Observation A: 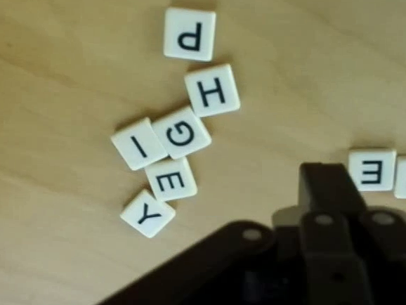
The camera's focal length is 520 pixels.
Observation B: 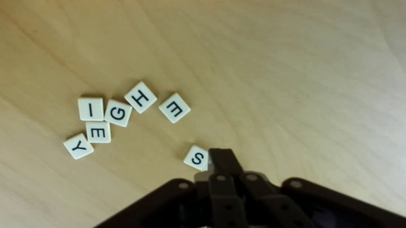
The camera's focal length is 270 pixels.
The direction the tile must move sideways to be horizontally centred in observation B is right.
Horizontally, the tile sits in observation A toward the left.
